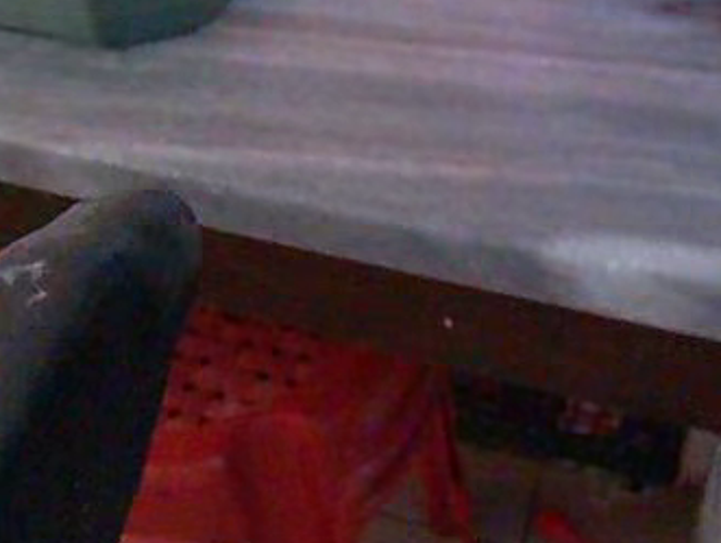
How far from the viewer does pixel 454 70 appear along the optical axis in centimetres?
25.5

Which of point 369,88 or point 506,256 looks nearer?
point 506,256

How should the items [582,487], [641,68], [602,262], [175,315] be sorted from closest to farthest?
[175,315] < [602,262] < [641,68] < [582,487]

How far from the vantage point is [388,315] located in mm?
225

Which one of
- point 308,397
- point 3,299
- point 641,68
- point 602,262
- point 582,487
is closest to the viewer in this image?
point 3,299

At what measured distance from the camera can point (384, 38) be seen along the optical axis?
268mm

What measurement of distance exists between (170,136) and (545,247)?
0.348 ft

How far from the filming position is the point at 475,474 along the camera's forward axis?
931 mm

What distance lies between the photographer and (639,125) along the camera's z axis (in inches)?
9.08

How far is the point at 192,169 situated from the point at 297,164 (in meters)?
0.027

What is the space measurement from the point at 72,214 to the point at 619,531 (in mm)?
890

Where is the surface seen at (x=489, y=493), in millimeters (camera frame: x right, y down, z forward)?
(132, 225, 919)

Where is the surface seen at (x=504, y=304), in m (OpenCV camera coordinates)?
(0.034, 0.008, 0.209)

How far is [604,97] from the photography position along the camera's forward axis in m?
0.240

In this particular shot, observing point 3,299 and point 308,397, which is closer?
point 3,299

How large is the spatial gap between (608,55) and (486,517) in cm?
72.2

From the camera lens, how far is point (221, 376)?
50.1 centimetres

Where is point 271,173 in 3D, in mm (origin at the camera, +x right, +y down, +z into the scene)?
(-23, -25, 228)

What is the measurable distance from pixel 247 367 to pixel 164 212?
1.355ft

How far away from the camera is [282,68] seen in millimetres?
259

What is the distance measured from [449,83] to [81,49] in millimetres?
113

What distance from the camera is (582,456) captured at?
0.916 metres

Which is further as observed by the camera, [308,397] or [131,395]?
[308,397]
